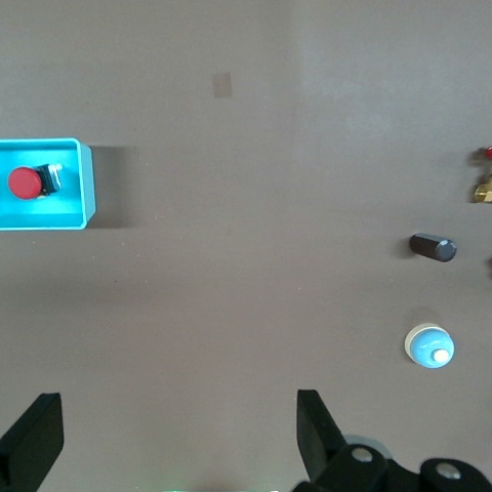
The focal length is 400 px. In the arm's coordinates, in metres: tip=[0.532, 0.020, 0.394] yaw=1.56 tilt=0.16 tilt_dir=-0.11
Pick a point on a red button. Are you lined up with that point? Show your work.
Red button: at (25, 183)
Where the gripper would land: (204, 223)
Offset right in the image ≈ -0.207 m
Offset up in the image ≈ 0.067 m
Image right, in the arm's axes = (cos(yaw), sin(yaw)) = (cos(1.56), sin(1.56)) = (0.011, 1.000)
Image up, in the arm's axes = (-sin(yaw), cos(yaw)) = (-1.000, 0.011)
Move = offset right × image right + offset up × image up = -0.207 × (0.011, 1.000) + 0.067 × (-1.000, 0.011) = (-0.069, -0.206) m
New position = tip + move = (0.532, 0.020) + (-0.069, -0.206) = (0.463, -0.186) m
Length of the move = √((-0.069)² + (-0.206)²) = 0.217 m
Lined up (within 0.02 m)? 0.217 ≥ 0.02, so no
